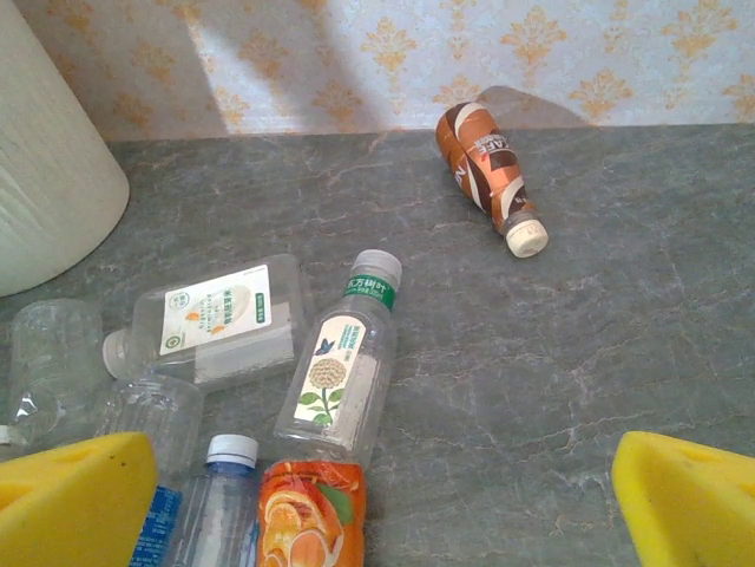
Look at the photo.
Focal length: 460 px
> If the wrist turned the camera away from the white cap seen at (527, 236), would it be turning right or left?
Left
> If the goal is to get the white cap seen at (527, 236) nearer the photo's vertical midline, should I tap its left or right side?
Right
